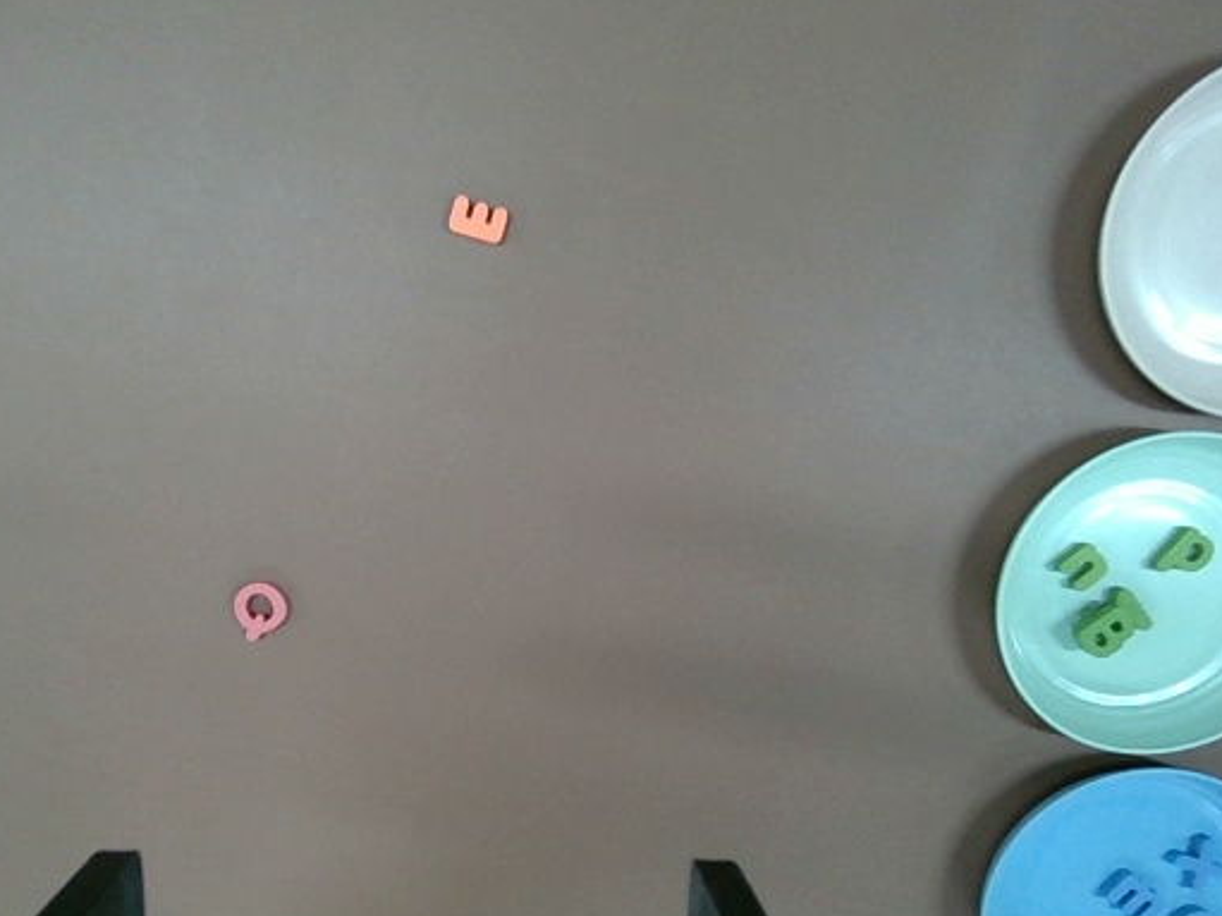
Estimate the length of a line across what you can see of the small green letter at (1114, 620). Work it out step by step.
True span ≈ 4.6 cm
Edges: (1081, 647), (1139, 601)
Span in pixels = √((1139 − 1081)² + (647 − 601)²) = 74 px
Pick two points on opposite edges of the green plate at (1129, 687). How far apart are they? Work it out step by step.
True span ≈ 18.5 cm
Edges: (1114, 450), (1114, 749)
Span in pixels = 749 − 450 = 299 px
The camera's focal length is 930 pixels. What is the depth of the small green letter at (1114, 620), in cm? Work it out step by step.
Distance from the camera = focal length × true span / span in pixels = 930 × 4.6 / 74 = 57.8 cm
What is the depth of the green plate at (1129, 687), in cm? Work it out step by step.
Distance from the camera = focal length × true span / span in pixels = 930 × 18.5 / 299 = 57.5 cm
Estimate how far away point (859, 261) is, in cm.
53.9
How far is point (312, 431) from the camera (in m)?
0.568
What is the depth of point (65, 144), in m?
0.539
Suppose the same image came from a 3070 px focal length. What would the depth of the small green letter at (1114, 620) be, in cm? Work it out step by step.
Distance from the camera = focal length × true span / span in pixels = 3070 × 4.6 / 74 = 190.8 cm
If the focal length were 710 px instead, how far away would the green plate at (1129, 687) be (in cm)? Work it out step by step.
Distance from the camera = focal length × true span / span in pixels = 710 × 18.5 / 299 = 43.9 cm
